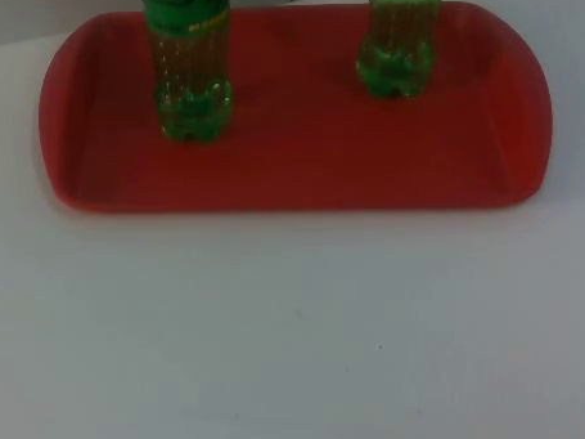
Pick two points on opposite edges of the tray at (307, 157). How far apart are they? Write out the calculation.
True span ≈ 38.1 cm
Opposite edges: (38, 111), (550, 104)
Apparent span = √((550 − 38)² + (111 − 104)²) = 512 px
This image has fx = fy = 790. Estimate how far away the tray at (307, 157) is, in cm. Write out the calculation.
Depth = focal length × true span ÷ apparent span = 790 × 38.1 ÷ 512 = 58.8 cm
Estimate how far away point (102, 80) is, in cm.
67.4
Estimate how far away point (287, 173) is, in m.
0.584
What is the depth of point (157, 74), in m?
0.587
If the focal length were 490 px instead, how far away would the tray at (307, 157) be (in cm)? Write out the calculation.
Depth = focal length × true span ÷ apparent span = 490 × 38.1 ÷ 512 = 36.5 cm
